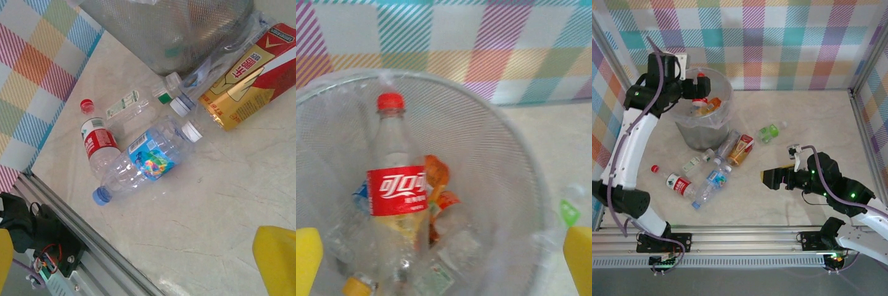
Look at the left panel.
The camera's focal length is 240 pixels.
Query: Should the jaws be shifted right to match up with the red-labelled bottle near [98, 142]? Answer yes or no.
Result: no
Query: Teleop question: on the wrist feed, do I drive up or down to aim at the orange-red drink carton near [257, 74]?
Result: In the picture, up.
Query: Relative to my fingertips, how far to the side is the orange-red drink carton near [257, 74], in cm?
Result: Probably 16cm right.
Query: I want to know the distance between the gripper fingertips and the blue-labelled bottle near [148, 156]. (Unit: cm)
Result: Close to 26cm.
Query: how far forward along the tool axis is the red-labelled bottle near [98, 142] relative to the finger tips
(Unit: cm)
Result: The red-labelled bottle near [98, 142] is 35cm ahead.
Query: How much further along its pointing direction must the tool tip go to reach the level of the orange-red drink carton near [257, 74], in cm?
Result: It's 24cm.
